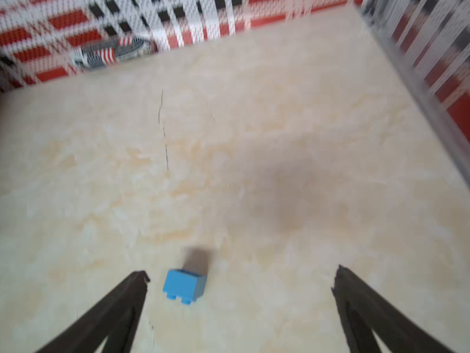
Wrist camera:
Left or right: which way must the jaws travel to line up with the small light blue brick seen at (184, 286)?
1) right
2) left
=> 2
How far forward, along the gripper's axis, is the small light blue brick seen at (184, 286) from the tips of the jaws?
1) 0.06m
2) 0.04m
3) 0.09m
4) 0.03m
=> 1
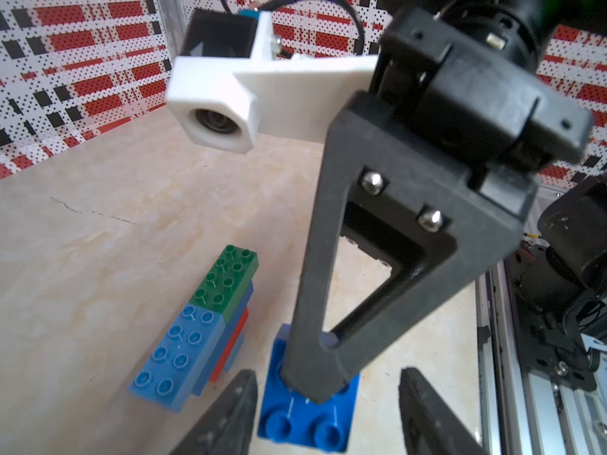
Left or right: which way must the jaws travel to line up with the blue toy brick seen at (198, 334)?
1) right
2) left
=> 2
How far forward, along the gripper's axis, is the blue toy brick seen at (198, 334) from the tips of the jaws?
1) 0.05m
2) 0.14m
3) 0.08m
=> 3
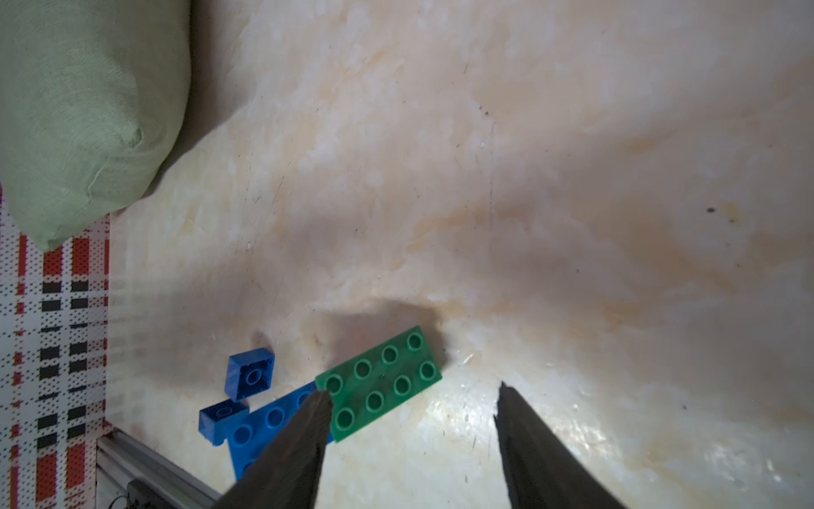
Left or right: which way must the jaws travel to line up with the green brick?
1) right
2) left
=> 2
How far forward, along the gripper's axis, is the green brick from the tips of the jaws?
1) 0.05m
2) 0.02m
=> 1
